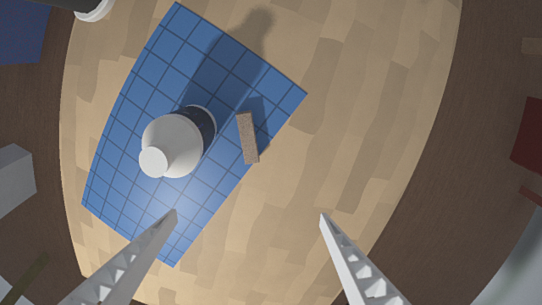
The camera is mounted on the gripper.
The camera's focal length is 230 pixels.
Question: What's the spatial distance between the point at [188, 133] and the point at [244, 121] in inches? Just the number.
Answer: 3.8

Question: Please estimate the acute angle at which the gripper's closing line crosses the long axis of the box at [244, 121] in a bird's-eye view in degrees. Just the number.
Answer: 80

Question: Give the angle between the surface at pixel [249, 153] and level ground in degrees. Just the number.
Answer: 0

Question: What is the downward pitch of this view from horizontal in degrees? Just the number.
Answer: 72

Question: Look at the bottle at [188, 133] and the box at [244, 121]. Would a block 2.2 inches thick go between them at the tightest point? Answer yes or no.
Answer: no

